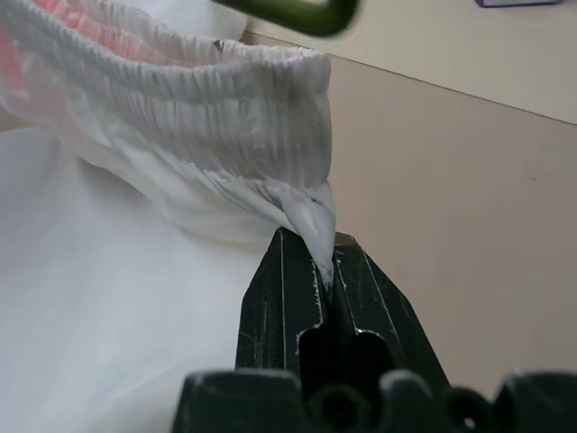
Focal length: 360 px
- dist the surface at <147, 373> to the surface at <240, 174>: 117 mm
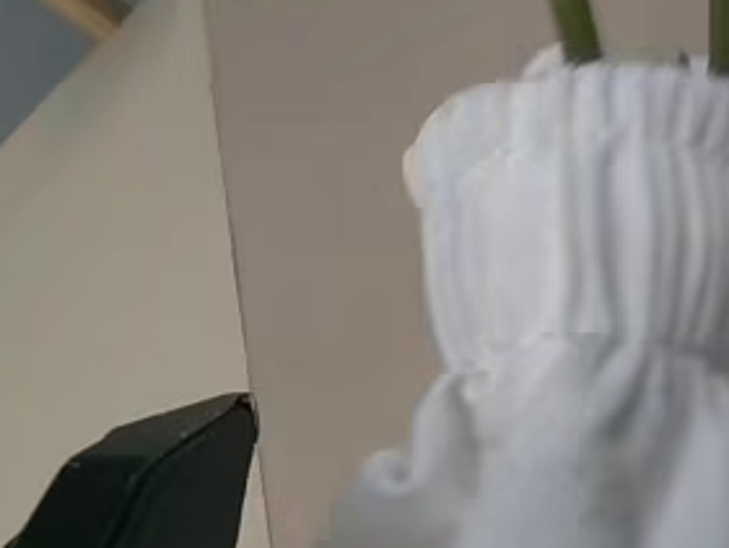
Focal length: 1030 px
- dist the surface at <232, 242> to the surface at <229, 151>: 66 mm
